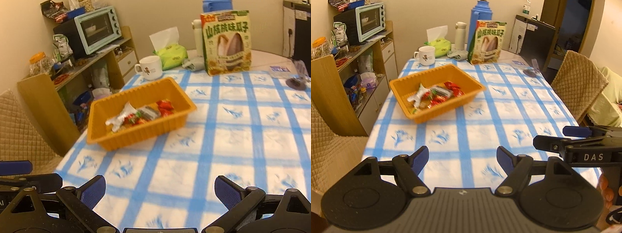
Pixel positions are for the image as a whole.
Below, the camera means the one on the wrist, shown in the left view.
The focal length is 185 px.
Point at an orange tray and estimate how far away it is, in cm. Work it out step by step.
Location: (135, 133)
Edge pixels: (86, 131), (189, 97)
Size in pixels = √((189 − 86)² + (131 − 97)²) = 108 px
Actual size ≈ 27.7 cm
Distance = focal length × actual size ÷ size in pixels = 185 × 27.7 ÷ 108 = 47.4 cm
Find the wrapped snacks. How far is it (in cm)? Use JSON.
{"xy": [140, 114], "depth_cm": 53.2}
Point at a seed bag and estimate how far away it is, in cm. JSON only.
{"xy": [227, 43], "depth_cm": 58.2}
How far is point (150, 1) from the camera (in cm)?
115.2
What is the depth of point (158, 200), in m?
0.341
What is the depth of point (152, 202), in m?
0.340
